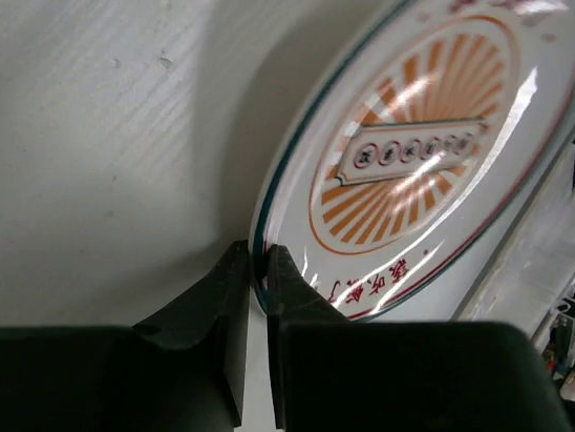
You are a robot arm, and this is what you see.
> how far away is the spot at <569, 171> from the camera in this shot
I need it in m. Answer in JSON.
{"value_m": 0.441}
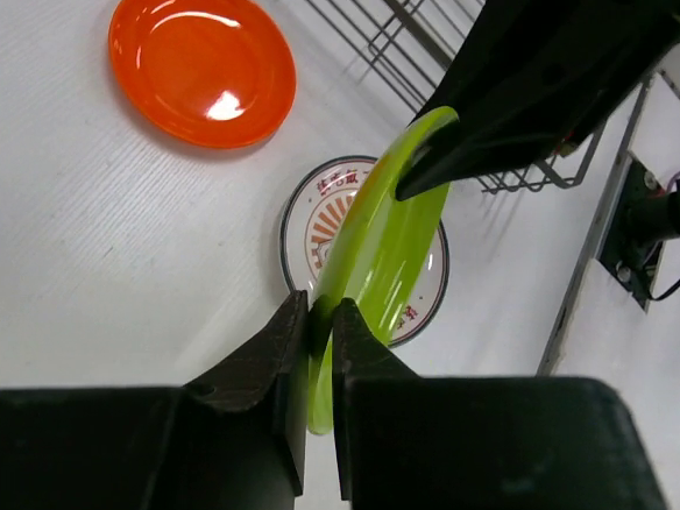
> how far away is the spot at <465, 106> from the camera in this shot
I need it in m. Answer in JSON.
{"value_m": 0.200}
